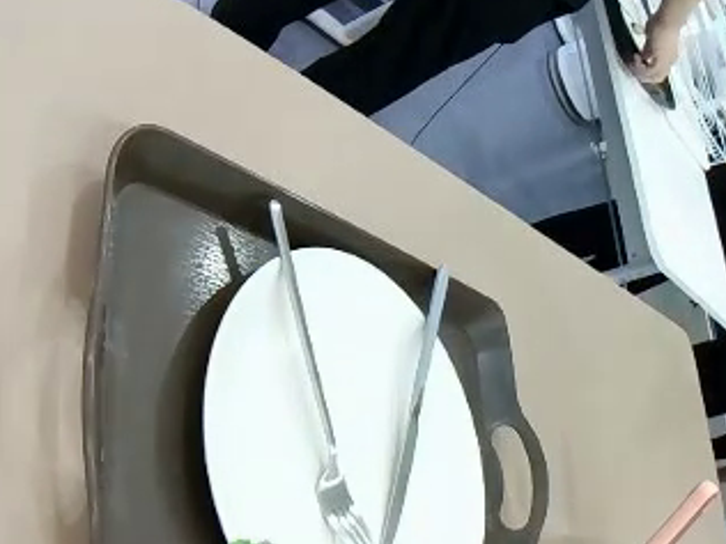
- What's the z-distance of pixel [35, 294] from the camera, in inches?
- Relative to the camera, pixel [35, 294] sits at a depth of 14.6 inches.
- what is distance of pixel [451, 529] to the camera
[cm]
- The camera is separated from pixel [451, 529] by 54.1 centimetres.
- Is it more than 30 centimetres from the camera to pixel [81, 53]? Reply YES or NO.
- YES
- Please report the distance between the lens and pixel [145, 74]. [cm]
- Pixel [145, 74] is at a depth of 46.8 centimetres.
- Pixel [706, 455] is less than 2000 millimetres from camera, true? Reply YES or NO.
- YES
